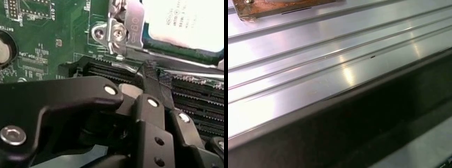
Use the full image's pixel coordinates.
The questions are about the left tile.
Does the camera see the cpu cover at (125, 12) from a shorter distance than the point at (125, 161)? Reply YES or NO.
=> NO
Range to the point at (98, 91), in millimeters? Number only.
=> 107
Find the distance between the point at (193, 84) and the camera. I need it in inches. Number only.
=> 6.2
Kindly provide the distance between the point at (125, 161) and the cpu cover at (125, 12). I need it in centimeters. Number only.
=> 8.6
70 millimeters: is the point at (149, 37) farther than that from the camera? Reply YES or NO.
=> YES
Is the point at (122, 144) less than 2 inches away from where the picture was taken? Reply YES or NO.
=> NO
